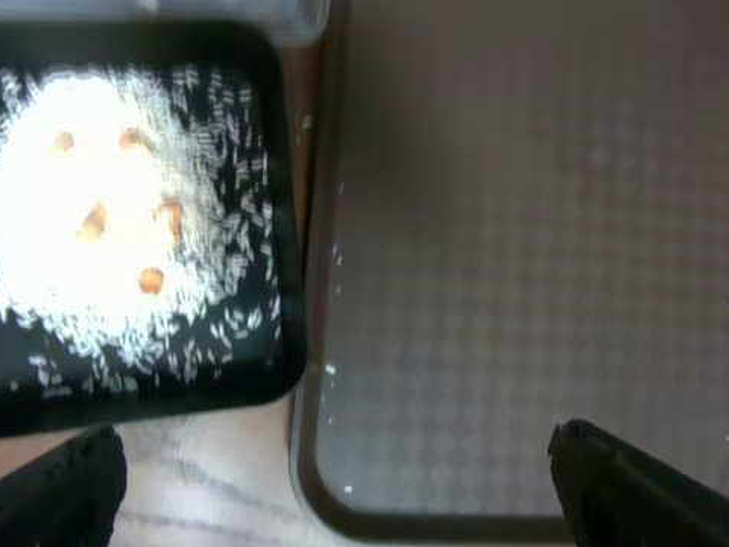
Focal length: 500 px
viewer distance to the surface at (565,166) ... 0.309 metres.
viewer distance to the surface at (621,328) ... 0.310 metres.
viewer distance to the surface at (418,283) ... 0.285 metres.
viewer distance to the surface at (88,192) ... 0.244 metres.
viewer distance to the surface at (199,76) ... 0.264 metres.
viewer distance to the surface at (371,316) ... 0.278 metres.
